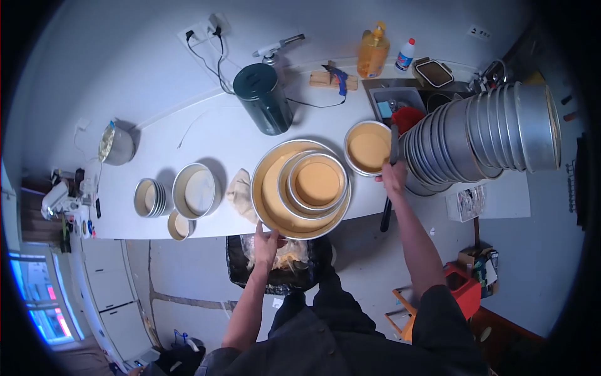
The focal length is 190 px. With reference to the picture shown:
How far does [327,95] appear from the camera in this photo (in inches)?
27.98

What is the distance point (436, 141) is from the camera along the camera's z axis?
0.37m

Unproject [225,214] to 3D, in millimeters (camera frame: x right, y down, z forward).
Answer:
(-286, 128, 743)

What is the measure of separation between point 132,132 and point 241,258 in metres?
0.99

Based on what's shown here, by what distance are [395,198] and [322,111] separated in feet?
1.45

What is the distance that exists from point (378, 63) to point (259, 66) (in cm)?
47.6

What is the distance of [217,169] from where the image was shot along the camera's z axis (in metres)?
0.72

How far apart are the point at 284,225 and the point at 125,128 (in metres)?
0.99

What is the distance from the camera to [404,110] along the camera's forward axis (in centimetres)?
72.0

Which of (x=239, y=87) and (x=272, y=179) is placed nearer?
(x=239, y=87)

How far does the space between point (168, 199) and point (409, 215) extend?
2.837 feet

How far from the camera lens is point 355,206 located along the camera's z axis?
652 millimetres

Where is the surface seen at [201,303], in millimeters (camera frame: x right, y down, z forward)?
(-905, 1158, 1414)

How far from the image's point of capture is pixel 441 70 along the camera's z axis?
597 millimetres

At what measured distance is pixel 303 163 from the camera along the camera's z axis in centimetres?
58.8

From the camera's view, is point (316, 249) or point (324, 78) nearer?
point (324, 78)

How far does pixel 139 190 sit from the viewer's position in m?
0.63

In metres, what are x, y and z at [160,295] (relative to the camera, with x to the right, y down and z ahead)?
(-1.472, 1.228, 1.436)

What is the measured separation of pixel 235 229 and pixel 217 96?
620 mm

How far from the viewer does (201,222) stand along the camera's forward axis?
28.25 inches

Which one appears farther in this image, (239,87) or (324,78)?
(324,78)
